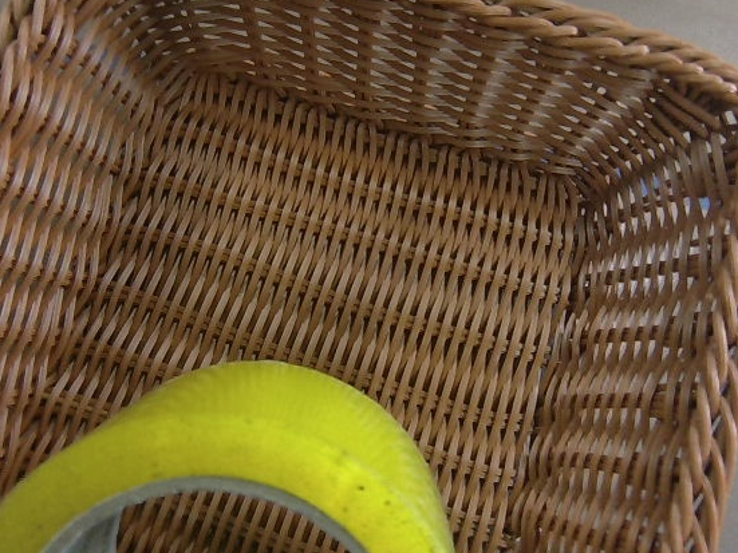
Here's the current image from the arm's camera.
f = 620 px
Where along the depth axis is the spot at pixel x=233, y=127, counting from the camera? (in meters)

~0.243 m

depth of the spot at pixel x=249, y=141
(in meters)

~0.245 m

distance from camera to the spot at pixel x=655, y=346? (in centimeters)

~19.7 cm

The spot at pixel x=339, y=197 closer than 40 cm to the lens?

yes

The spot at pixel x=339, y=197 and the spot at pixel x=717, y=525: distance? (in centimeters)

~16.2 cm

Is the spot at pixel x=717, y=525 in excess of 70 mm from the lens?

yes

